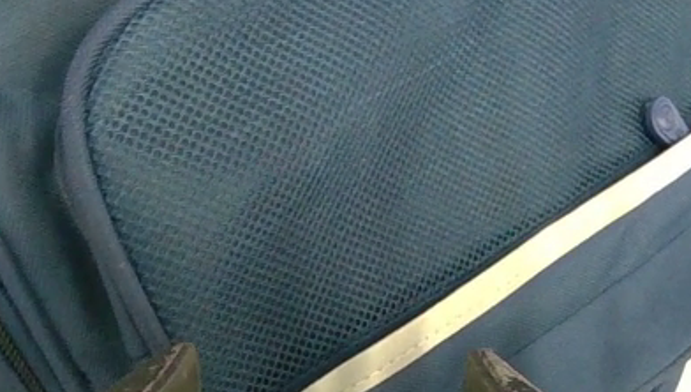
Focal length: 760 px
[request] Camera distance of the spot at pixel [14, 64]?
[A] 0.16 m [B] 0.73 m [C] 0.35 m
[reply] [A]
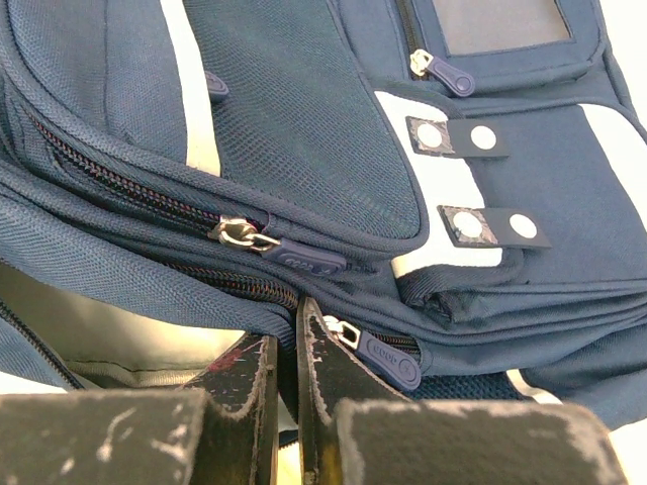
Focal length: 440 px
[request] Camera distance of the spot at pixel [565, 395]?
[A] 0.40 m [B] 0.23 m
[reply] [B]
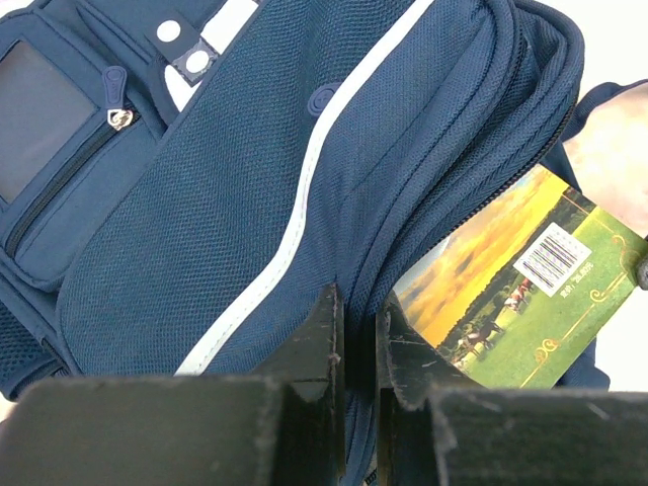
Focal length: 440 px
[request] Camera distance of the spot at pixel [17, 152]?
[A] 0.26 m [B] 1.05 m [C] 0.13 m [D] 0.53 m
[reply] [A]
